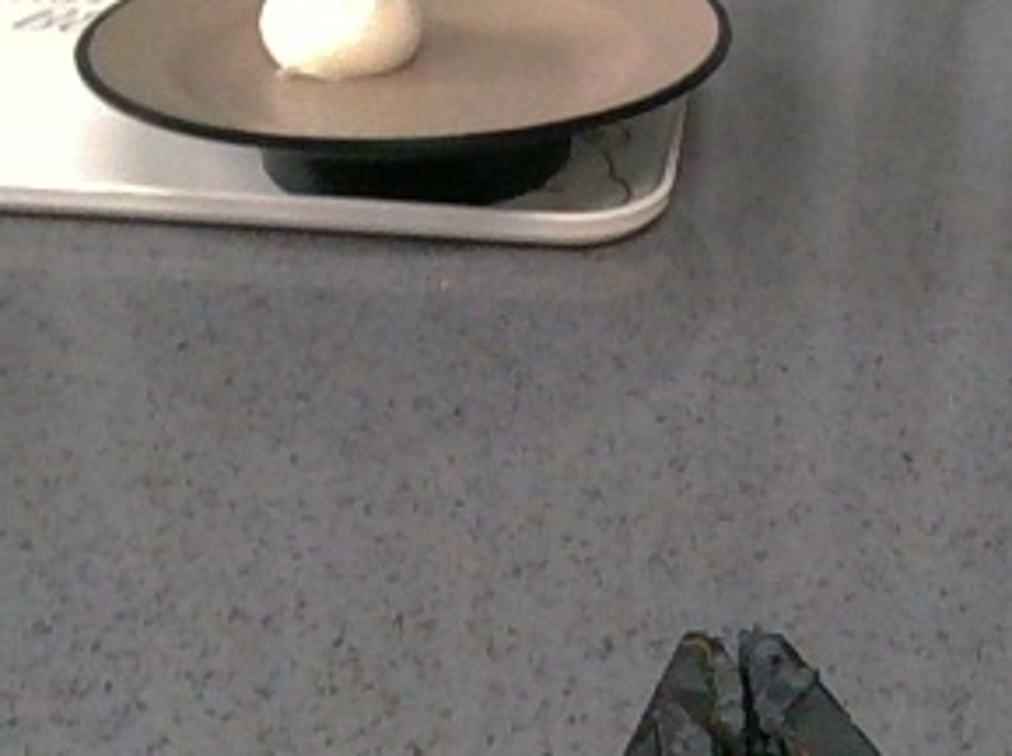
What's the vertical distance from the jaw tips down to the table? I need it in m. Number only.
0.138
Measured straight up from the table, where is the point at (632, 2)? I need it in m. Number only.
0.041
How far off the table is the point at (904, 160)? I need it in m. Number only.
0.000
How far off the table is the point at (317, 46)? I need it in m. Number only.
0.041
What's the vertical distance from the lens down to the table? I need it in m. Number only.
0.210
